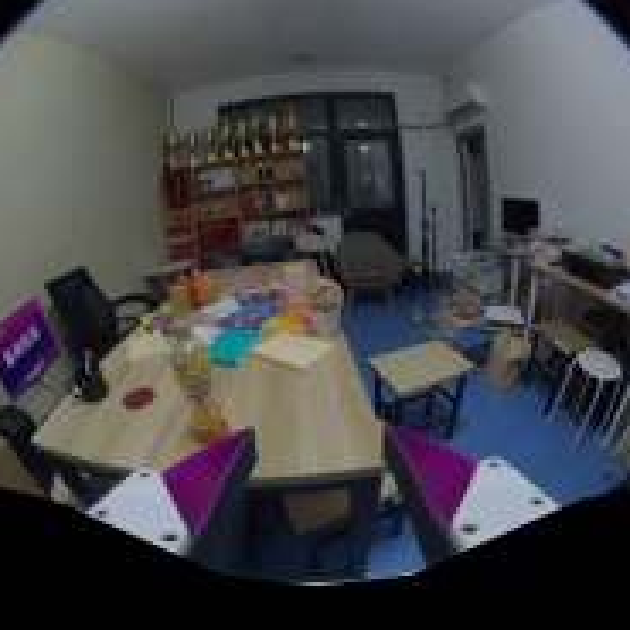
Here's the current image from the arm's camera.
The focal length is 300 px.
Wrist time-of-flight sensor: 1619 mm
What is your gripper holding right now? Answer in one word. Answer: Nothing
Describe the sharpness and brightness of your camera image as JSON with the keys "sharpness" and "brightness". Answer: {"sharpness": "slightly blurry", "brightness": "somewhat dim"}
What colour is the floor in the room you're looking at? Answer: The floor is blue.
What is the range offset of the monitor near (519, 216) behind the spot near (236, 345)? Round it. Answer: 4 ft
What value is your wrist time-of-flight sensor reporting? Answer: It reads 1619 mm.
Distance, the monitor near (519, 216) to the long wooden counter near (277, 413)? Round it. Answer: 9 ft
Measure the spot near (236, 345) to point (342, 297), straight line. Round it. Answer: 1 ft
